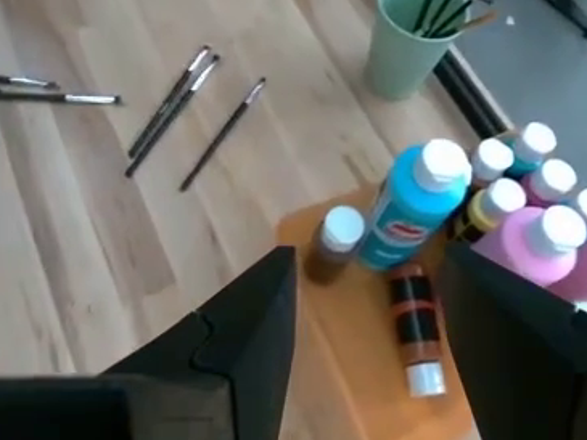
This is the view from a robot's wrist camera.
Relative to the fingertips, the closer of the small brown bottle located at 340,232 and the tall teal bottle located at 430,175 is the tall teal bottle.
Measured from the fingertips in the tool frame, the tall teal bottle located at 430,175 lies 5.0 cm right, 5.5 cm down and 19.4 cm forward.
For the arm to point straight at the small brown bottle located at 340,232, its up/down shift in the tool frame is 10.3 cm down.
